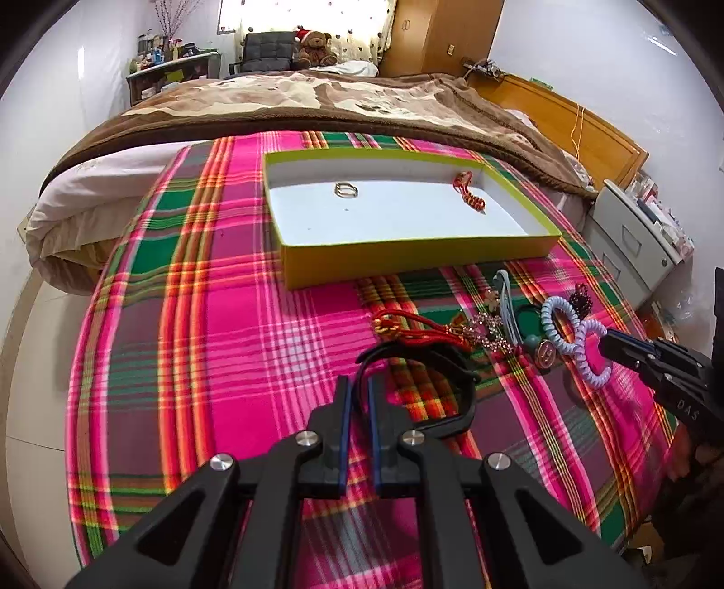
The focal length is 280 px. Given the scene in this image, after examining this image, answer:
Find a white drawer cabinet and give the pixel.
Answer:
(634, 236)

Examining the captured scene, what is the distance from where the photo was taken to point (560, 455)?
0.126 meters

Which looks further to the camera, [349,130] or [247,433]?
[349,130]

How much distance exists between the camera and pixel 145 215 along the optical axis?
18.8cm

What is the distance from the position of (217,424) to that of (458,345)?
0.131m

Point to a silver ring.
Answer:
(345, 190)

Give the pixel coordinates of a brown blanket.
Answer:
(316, 104)

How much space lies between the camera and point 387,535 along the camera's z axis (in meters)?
0.096

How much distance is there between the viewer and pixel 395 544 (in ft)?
0.305

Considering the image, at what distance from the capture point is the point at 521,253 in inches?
8.96

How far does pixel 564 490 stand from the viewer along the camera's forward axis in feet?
0.361

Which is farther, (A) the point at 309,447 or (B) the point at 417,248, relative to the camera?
(B) the point at 417,248

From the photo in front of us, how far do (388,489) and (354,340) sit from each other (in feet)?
0.322

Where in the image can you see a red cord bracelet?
(468,193)

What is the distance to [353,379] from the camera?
0.460ft

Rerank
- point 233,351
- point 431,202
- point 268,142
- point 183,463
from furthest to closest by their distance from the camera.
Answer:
point 268,142, point 431,202, point 233,351, point 183,463

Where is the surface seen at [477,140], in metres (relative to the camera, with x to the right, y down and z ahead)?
(0.289, -0.413, 0.535)

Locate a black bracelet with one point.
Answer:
(452, 376)

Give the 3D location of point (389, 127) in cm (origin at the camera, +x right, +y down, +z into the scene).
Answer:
(6.6, -38.6, 48.8)

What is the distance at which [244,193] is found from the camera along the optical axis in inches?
8.98

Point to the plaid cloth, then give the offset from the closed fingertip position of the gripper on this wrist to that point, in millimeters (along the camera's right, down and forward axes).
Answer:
[203,317], offset (-90, -31, 16)

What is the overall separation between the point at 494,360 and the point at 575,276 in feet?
0.655

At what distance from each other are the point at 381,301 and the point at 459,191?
8.27 inches
